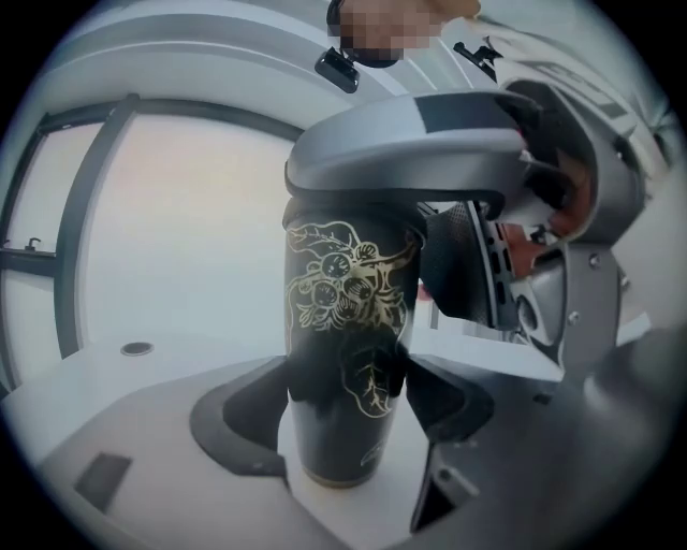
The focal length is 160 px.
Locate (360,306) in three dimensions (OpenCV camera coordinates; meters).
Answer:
(0.007, 0.016, 0.081)

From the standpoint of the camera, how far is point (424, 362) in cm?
8.4

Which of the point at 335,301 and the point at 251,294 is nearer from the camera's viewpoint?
the point at 335,301

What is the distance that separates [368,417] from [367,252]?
101mm

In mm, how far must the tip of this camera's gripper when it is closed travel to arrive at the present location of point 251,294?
691

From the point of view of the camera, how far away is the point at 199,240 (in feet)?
1.739

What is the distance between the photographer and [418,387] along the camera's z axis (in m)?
0.083

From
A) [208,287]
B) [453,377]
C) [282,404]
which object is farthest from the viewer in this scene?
[208,287]

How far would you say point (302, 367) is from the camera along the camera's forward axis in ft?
0.287

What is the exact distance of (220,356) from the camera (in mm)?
544

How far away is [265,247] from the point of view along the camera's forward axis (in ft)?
2.324

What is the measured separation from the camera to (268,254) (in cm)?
71.6

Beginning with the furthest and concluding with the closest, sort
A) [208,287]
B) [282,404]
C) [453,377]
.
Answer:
[208,287], [282,404], [453,377]

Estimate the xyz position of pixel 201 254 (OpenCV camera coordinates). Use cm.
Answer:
(-59.6, -8.8, 53.5)

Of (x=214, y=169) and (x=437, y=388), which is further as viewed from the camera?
(x=214, y=169)

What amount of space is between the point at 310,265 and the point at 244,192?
2.724 ft

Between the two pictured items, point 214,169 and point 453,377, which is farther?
point 214,169

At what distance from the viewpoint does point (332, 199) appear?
7.7 centimetres

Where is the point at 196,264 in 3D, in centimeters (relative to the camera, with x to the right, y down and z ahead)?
(-60.6, -4.3, 52.3)

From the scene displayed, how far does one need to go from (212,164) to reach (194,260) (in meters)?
0.466

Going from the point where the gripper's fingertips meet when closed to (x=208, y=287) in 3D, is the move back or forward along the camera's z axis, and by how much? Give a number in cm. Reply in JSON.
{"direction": "forward", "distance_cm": 43.8}

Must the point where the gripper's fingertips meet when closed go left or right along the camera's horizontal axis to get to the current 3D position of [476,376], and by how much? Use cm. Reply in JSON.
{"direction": "right", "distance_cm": 5.6}

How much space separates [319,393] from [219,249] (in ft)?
2.438

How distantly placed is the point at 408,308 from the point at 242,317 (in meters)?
0.739

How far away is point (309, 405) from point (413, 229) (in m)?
0.128

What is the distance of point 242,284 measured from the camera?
0.633 meters

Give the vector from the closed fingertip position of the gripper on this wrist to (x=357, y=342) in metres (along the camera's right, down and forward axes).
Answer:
(-0.002, -0.018, -0.029)
